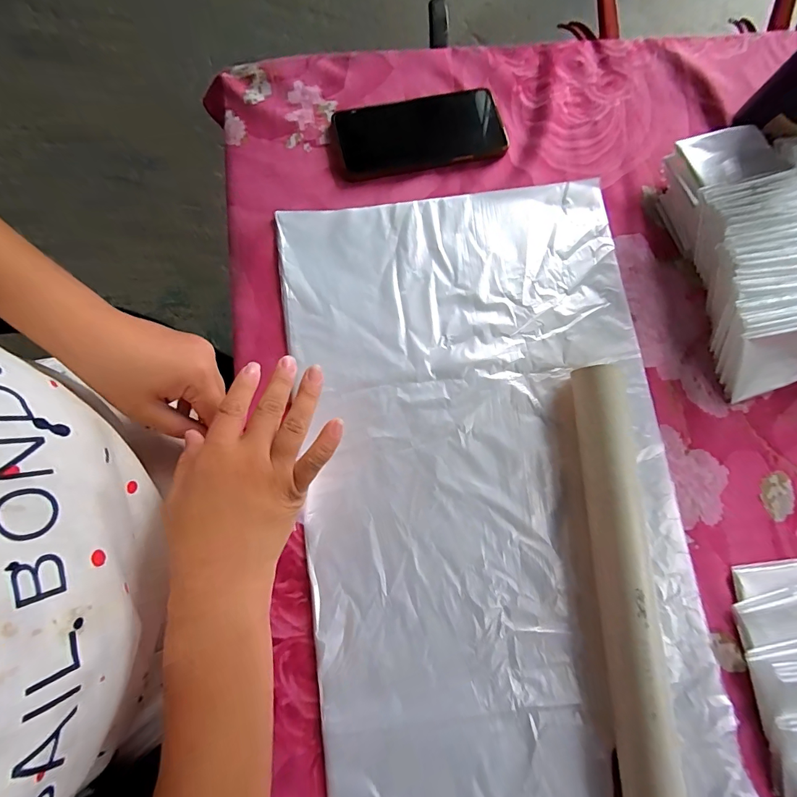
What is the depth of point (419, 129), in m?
0.379
